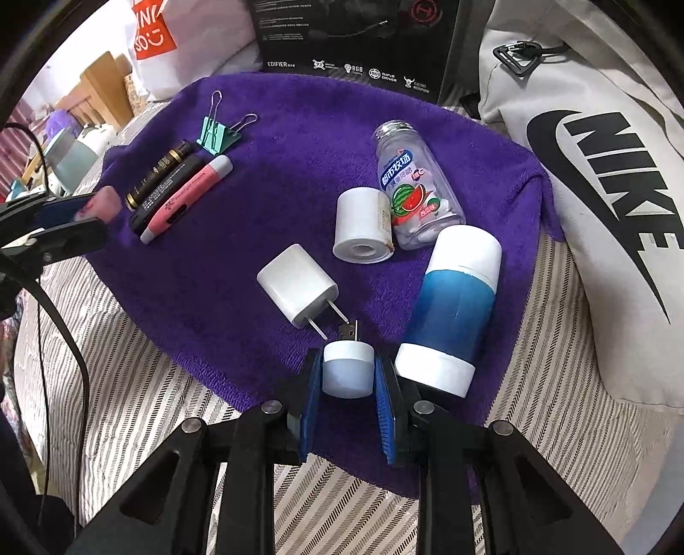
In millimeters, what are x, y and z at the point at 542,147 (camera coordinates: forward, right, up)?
(115, 125, 92)

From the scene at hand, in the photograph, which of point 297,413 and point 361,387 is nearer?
point 297,413

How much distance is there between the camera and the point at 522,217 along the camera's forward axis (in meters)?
0.122

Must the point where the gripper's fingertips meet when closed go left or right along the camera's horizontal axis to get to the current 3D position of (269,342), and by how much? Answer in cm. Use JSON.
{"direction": "left", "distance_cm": 4.2}

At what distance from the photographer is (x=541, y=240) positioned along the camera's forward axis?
150mm

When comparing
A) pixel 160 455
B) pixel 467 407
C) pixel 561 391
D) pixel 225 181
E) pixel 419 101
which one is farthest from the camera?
pixel 225 181

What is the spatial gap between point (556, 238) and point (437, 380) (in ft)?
0.499

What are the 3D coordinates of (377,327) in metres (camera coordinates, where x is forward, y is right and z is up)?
(0.133, 0.015, -0.019)

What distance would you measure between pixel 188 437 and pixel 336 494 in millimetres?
93

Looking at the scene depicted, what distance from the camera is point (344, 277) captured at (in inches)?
5.56

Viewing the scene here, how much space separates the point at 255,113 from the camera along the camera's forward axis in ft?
0.617

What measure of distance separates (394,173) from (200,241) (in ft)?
0.422

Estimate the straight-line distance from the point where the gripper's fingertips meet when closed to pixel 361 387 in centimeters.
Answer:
2.6

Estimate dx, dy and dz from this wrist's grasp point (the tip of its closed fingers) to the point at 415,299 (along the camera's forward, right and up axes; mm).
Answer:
(7, 35, 32)

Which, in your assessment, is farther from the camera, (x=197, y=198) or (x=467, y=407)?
(x=197, y=198)

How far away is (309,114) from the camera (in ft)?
0.583

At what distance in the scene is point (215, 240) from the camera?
153mm

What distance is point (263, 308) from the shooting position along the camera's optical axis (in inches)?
5.42

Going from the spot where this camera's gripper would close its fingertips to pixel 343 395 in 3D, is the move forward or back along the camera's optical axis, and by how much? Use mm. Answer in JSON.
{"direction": "back", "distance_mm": 23}

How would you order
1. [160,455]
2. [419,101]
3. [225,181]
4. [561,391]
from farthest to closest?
[225,181]
[419,101]
[561,391]
[160,455]

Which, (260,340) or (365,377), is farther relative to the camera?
(260,340)

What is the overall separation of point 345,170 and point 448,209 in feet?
0.273

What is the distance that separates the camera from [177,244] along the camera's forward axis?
154 mm

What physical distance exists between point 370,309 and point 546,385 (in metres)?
0.122

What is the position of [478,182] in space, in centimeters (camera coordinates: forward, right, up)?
(15.1, 8.8, 7.3)

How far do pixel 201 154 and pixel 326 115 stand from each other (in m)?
0.110

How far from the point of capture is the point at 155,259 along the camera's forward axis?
150 mm
